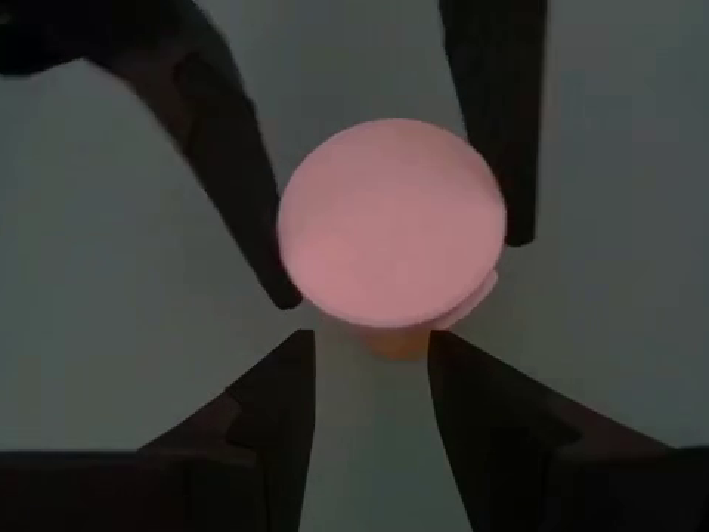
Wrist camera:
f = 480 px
Where along the depth axis is the spot at pixel 331,426, counting from the camera?
150 mm, roughly.

Okay, the spot at pixel 389,445 versus the spot at pixel 166,28: which one's closer to the camera?
That's the spot at pixel 166,28.

Is the spot at pixel 489,195 nearer than 200 mm to the camera or not?
Yes

how far apart the spot at pixel 489,195 and the spot at pixel 331,426
They're about 89 mm apart.

Looking at this photo, what's the depth of the spot at pixel 195,379?
That's 159 mm.

Camera-to-spot at pixel 705,316 range?
Around 148 mm.

Depth reading at the spot at pixel 229,287?
Somewhere near 169 mm.

